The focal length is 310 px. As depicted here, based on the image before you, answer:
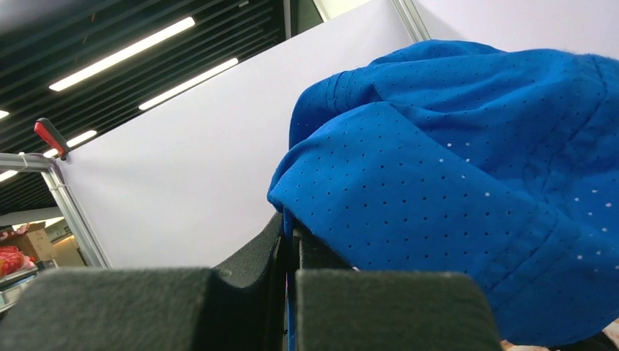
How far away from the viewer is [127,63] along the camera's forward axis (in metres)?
2.546

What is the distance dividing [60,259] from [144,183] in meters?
4.856

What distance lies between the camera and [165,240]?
32.77 inches

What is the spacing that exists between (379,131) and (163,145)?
83.0 centimetres

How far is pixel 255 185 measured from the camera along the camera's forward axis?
83.7cm

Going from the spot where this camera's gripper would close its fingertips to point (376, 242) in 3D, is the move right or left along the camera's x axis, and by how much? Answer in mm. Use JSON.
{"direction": "right", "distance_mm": 28}

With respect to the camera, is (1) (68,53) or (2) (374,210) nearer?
(2) (374,210)

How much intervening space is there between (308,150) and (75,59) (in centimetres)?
275.6

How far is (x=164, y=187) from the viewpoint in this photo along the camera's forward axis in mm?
831

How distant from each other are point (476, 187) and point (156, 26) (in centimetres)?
272.5

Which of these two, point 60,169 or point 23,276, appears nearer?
point 60,169

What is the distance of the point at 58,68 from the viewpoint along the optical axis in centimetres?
219.0

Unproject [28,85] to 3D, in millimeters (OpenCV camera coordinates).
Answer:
(-1967, -619, 2196)

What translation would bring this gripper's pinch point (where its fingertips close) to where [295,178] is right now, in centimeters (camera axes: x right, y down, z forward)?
(0.2, -1.8, -4.0)

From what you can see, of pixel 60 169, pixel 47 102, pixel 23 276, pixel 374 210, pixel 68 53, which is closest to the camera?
pixel 374 210

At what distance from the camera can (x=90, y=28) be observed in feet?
6.601

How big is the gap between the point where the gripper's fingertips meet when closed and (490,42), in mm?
707

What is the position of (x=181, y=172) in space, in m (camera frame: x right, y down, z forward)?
(-0.332, -0.004, 0.831)

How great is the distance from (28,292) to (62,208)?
3.255ft

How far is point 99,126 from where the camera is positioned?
3.152 m

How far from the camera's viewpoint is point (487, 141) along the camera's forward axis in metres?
0.108

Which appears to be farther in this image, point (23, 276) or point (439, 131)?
point (23, 276)

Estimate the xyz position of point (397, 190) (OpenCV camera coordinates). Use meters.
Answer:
(0.029, 0.005, 0.099)

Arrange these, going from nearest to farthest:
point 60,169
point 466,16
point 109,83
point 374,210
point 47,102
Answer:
point 374,210, point 466,16, point 60,169, point 47,102, point 109,83

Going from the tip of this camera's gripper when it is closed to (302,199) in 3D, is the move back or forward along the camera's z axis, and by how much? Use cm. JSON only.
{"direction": "back", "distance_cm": 4.5}

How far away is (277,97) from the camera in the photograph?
32.85 inches

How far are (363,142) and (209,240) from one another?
0.804 m
